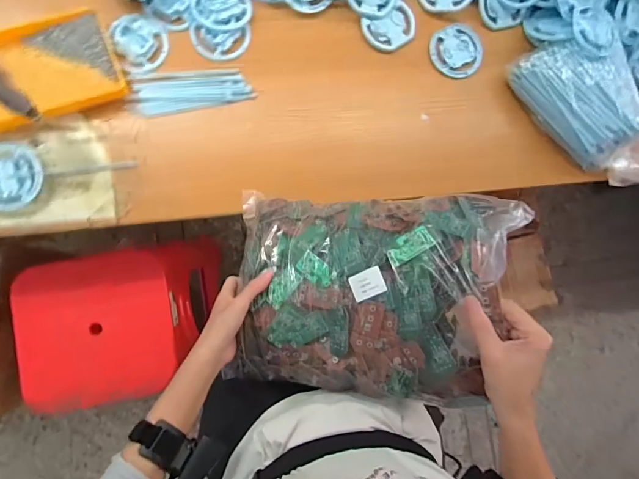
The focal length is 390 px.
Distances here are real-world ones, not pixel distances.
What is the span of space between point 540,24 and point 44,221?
3.195ft

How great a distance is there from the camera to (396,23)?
739 mm

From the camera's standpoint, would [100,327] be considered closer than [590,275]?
Yes

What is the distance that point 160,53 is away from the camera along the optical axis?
0.683m

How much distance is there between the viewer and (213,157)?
787mm

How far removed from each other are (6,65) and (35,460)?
122.8cm

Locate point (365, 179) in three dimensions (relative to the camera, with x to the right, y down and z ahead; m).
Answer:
(0.091, -0.120, 0.774)

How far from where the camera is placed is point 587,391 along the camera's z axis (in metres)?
1.632

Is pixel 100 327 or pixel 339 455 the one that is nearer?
pixel 339 455

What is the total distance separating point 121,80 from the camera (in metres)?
0.648

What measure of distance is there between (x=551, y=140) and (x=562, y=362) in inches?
47.37

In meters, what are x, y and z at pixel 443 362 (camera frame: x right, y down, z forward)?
(0.131, 0.131, 0.411)

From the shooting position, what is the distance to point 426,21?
75.0 cm

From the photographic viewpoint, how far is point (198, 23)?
0.682 m

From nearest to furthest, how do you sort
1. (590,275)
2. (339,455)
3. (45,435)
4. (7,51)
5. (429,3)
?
(339,455) < (7,51) < (429,3) < (45,435) < (590,275)

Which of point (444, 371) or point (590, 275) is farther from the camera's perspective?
point (590, 275)

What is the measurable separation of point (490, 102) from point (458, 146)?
12.3 cm

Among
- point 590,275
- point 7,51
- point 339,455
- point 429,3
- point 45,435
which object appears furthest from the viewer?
point 590,275

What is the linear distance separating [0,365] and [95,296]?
0.307 m

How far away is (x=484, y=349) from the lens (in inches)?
14.73

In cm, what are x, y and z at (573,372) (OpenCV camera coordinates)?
(105.8, 55.5, 161.1)

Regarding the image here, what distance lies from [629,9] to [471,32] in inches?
11.35

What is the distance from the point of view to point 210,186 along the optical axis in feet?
2.620
